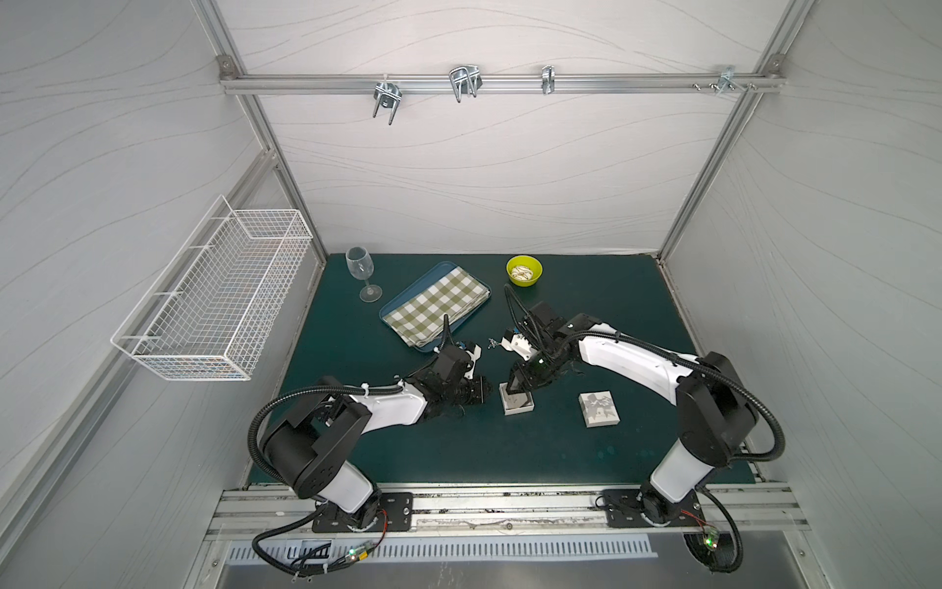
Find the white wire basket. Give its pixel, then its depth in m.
(213, 311), 0.700 m
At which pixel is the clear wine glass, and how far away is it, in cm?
(359, 262), 99.7 cm
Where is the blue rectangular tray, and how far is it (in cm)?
(418, 288), 114.1 cm
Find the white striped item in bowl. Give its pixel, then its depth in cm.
(521, 272), 115.4 cm
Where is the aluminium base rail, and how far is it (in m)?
(239, 514), 0.764 m
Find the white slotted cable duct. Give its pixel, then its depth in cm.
(301, 552), 73.1 cm
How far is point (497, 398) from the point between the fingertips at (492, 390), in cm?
3.1
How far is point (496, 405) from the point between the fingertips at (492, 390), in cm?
4.1
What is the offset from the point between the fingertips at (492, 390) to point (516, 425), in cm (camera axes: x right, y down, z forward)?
5.9, 7.9, -1.9
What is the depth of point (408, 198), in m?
1.08
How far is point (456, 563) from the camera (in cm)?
70.3
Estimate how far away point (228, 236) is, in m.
0.76
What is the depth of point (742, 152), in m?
0.92
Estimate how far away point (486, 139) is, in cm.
93.8
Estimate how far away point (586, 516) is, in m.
0.75
